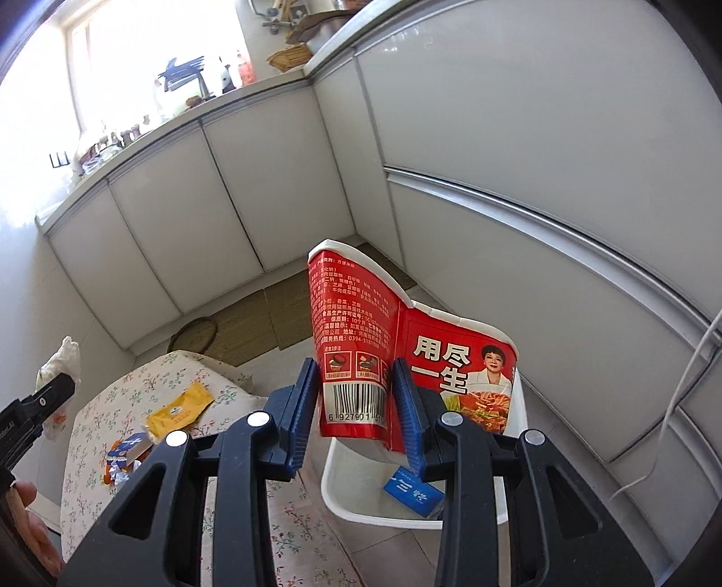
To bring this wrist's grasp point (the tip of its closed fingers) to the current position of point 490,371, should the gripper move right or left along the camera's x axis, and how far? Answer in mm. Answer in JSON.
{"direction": "right", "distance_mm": 72}

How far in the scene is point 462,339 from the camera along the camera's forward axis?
144 mm

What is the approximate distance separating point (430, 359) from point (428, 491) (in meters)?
0.362

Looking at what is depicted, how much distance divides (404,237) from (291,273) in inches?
22.32

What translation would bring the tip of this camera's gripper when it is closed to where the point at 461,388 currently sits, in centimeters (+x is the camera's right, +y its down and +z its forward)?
(5.4, 1.0, 0.3)

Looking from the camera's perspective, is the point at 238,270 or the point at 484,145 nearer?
the point at 484,145

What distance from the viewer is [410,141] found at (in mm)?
474

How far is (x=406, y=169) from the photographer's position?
0.540 m

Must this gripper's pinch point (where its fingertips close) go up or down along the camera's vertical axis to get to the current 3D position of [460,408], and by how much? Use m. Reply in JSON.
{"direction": "down", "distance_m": 0.019}

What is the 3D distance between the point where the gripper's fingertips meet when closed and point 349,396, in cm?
3.3

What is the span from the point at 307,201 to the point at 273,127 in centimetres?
30.9

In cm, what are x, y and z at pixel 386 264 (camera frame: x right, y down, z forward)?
(11.6, -12.8, 104.5)

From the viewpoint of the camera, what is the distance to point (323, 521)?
30.0cm

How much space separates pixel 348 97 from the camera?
590 millimetres

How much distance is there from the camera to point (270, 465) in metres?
0.062

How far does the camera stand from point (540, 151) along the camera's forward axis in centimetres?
23.8

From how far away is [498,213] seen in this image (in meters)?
0.362

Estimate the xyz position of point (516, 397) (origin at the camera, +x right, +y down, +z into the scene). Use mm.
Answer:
(190, 117, 276)

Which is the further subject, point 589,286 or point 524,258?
point 524,258

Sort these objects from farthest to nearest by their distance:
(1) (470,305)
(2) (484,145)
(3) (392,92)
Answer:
(1) (470,305)
(3) (392,92)
(2) (484,145)

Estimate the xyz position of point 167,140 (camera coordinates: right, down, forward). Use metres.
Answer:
(-0.628, -0.528, 0.655)

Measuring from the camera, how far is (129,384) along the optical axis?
0.450 metres

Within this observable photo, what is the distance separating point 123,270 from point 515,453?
1.201m

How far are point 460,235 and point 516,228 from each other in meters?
0.151

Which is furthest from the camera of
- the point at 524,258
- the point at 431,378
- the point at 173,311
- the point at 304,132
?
the point at 173,311

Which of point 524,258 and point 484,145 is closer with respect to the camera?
point 484,145

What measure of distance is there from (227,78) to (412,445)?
1.569 meters
